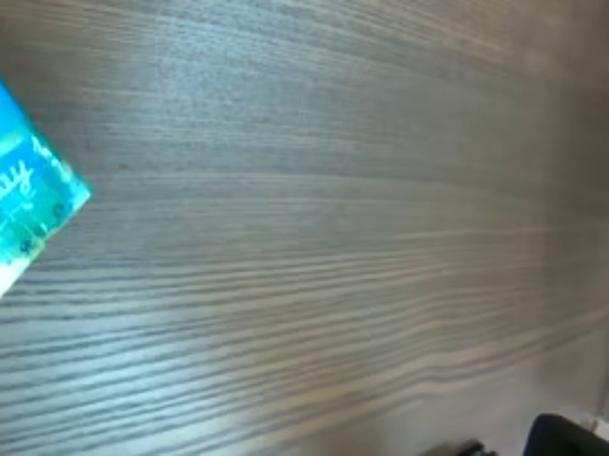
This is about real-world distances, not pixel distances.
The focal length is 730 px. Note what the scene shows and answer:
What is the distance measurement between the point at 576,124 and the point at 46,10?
494mm

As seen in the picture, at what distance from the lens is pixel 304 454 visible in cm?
49.7

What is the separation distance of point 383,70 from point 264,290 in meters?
0.133

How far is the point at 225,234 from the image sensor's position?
353mm

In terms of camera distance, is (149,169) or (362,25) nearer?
(149,169)

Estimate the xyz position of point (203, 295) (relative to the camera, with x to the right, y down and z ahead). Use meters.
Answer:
(-0.050, 0.033, 0.356)

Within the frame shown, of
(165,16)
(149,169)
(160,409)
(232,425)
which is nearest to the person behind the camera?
(165,16)

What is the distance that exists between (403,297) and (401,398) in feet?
0.329

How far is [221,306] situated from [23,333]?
4.48 inches

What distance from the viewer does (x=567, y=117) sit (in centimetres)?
60.8

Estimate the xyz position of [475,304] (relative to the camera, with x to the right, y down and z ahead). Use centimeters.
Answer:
(12.9, 5.9, 61.1)

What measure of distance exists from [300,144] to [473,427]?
0.442m

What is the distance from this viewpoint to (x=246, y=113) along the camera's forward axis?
0.332m

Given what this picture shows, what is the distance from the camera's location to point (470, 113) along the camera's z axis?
19.38 inches

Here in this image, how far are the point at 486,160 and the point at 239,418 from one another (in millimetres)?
250

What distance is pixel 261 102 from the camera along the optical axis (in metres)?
0.338

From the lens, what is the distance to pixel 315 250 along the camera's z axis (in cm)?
41.7

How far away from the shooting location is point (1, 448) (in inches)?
11.54

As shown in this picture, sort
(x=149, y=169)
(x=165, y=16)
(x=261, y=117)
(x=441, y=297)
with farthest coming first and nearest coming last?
1. (x=441, y=297)
2. (x=261, y=117)
3. (x=149, y=169)
4. (x=165, y=16)

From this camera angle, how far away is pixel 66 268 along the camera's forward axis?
284 millimetres

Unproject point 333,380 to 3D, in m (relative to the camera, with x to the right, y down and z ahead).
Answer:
(0.017, 0.098, 0.489)

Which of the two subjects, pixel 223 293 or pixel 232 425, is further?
pixel 232 425
